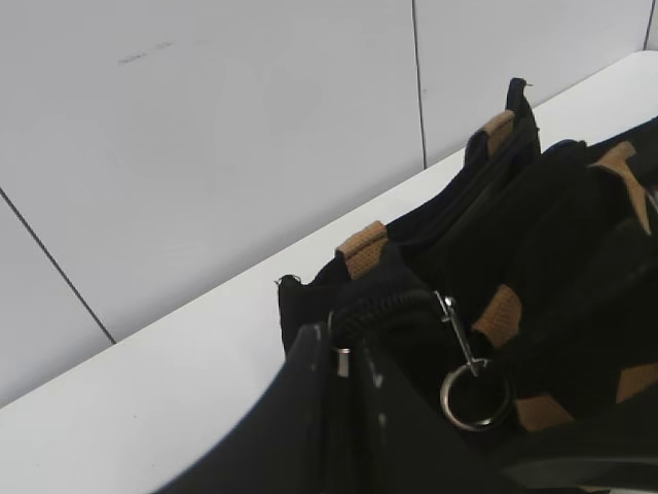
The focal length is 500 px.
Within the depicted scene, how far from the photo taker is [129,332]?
0.576 m

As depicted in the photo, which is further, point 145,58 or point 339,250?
point 145,58

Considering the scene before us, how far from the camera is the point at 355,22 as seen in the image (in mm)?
574

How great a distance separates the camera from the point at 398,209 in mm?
665

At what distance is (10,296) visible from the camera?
477 mm

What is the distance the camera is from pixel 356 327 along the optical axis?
0.113 meters

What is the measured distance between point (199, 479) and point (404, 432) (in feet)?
0.098

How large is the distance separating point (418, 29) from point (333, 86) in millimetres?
141

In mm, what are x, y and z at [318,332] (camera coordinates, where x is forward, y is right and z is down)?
(112, -3, 22)

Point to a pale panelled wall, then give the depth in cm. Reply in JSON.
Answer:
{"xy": [206, 125], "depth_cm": 52.0}

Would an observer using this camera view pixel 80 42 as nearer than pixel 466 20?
Yes

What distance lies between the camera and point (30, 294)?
488 mm

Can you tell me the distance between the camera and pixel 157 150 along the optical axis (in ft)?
1.645

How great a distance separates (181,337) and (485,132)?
0.367 meters

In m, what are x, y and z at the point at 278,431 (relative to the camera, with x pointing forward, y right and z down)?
(0.075, -0.008, 0.030)

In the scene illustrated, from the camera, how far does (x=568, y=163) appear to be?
293 mm

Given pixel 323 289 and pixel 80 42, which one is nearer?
pixel 323 289

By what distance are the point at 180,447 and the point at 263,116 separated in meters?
0.338
